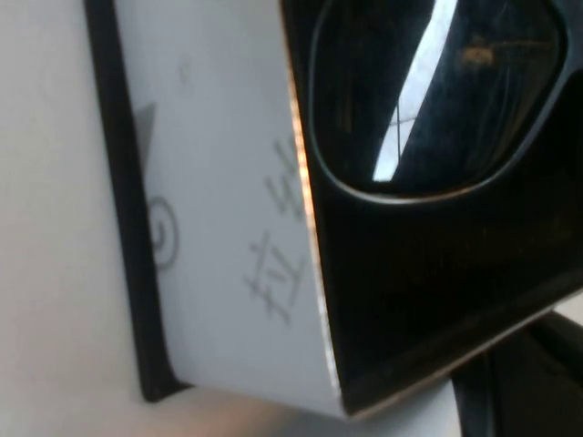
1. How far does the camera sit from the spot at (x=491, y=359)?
8.9 cm
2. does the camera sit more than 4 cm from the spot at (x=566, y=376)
Yes
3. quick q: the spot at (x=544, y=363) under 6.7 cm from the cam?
No
